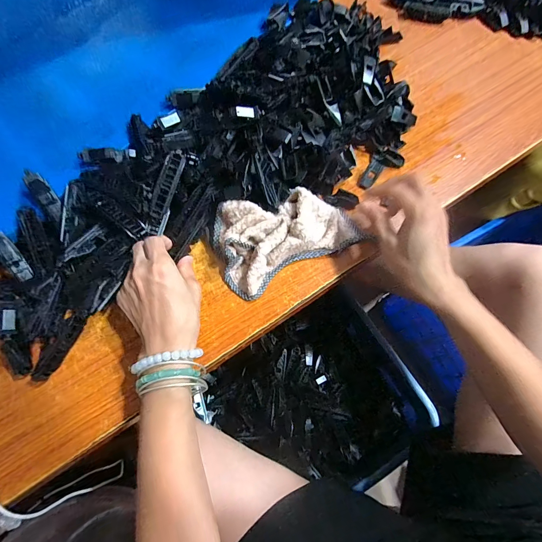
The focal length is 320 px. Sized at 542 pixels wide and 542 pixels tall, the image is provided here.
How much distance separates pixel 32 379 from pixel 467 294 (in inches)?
17.27

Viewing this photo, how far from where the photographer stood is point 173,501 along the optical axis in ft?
0.831

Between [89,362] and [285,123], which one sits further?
[285,123]

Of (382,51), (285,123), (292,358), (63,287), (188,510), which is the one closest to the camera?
(188,510)

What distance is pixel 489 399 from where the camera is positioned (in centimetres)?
31.9

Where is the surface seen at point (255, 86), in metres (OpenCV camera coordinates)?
(-0.018, -0.217, 0.379)

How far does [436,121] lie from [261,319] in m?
0.364

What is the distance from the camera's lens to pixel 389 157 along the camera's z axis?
415 millimetres

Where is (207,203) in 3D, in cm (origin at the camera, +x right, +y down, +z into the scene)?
(-7.2, -7.7, 36.6)

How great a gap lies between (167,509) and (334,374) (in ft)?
1.448

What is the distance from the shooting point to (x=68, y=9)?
50.8 cm

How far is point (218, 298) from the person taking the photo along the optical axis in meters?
0.361

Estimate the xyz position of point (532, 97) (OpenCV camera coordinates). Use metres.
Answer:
(0.373, -0.248, 0.460)

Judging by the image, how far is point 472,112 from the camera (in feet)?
1.470

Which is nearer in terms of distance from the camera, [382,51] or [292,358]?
[382,51]

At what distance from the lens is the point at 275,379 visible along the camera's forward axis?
24.85 inches

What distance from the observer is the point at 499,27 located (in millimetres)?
507

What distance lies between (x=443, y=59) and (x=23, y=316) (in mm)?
646

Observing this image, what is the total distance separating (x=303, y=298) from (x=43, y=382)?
282 mm

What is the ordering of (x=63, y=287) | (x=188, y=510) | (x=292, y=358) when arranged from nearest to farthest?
(x=188, y=510)
(x=63, y=287)
(x=292, y=358)

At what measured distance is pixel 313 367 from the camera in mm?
637

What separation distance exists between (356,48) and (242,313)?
1.253 feet

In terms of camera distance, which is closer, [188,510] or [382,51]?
[188,510]
